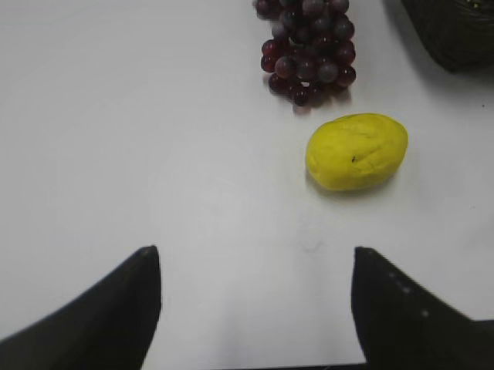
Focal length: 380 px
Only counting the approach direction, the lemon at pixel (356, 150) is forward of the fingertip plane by 176 millimetres.
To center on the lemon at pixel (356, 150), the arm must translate right.
